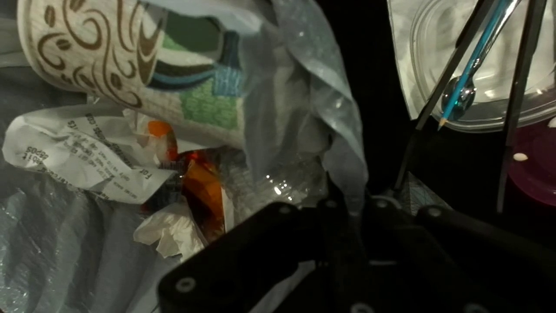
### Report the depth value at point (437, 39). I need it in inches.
Around 15.4 inches.

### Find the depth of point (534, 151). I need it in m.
Around 0.417 metres.

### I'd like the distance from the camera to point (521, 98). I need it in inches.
Around 12.0 inches.

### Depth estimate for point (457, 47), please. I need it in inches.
Around 12.1 inches.

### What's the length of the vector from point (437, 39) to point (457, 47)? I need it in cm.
Around 9.6 centimetres.

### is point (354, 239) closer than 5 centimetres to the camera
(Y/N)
N.

